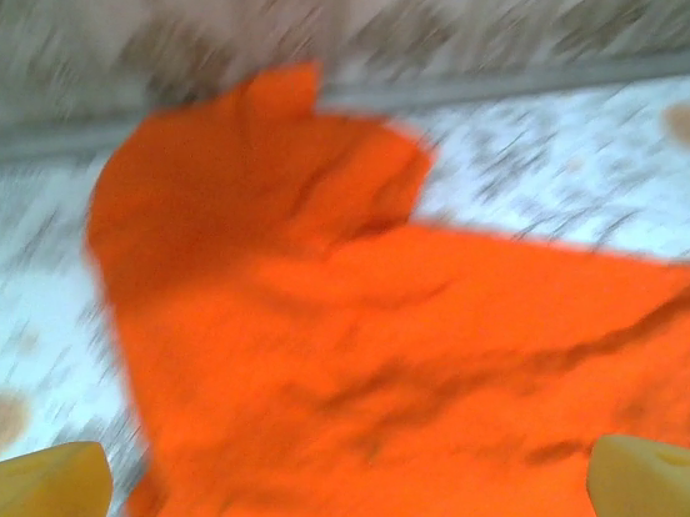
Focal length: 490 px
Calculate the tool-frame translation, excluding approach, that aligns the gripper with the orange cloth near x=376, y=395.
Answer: right 0.017 m, down 0.085 m
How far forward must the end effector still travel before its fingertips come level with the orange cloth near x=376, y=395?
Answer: 0.125 m
